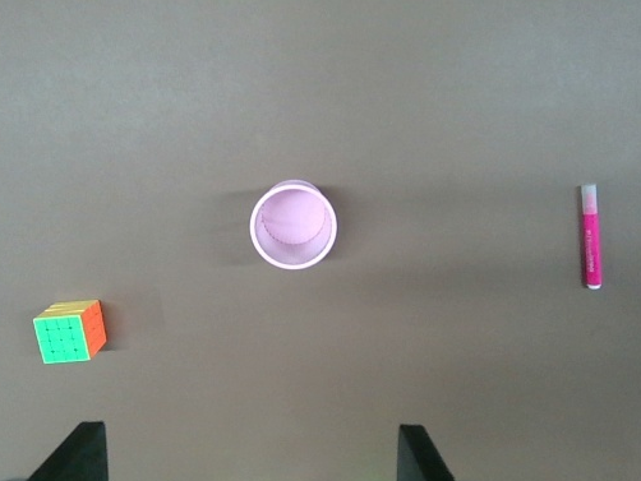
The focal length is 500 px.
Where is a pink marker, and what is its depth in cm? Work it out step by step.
Location: (593, 273)
Opposite edges: (589, 184), (593, 288)
Size in the image = √((593 − 589)² + (288 − 184)²) = 104 px
Real size ≈ 13.1 cm
Distance from the camera = focal length × real size ÷ size in the image = 500 × 13.1 ÷ 104 = 63.0 cm
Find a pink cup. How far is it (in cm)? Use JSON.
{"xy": [293, 218], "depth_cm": 60.7}
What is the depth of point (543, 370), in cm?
65.9
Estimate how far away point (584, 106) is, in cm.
57.0
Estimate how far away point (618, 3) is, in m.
0.540
